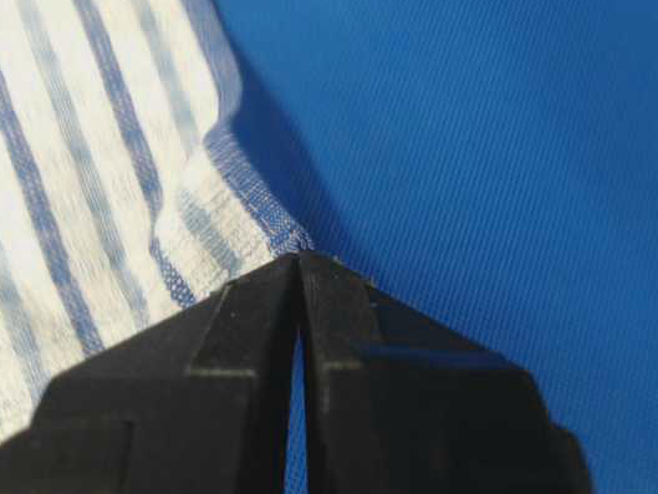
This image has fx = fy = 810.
Q1. Can you see the blue towel? Write 1 for yes and 0 for no.
A1. 1

Q2. The spot at <171, 34> — depth? Give it in centimeters.
A2. Approximately 21.3 cm.

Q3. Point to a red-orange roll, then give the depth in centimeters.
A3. No red-orange roll visible.

Q4. How long would a straight line from the spot at <529, 295> to the spot at <375, 266> be? Give it in centimeters.
A4. Approximately 3.7 cm.

